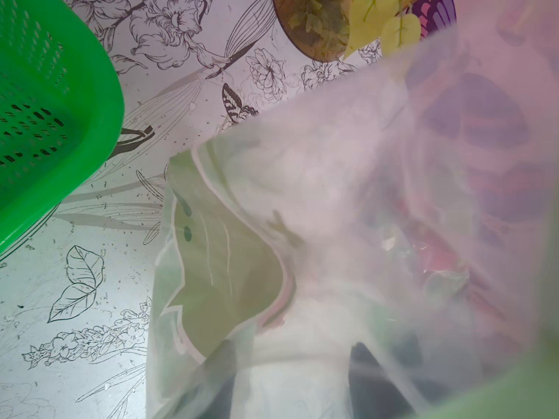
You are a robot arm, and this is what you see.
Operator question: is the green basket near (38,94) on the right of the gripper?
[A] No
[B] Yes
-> [A] No
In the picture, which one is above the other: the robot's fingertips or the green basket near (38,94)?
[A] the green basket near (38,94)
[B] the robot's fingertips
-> [A] the green basket near (38,94)
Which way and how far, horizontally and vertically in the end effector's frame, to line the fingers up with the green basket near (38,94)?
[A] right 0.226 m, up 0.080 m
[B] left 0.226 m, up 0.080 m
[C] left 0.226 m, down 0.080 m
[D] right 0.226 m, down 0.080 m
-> [B] left 0.226 m, up 0.080 m
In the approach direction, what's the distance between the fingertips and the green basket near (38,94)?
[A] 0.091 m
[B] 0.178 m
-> [B] 0.178 m
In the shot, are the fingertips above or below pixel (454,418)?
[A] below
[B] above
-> [B] above
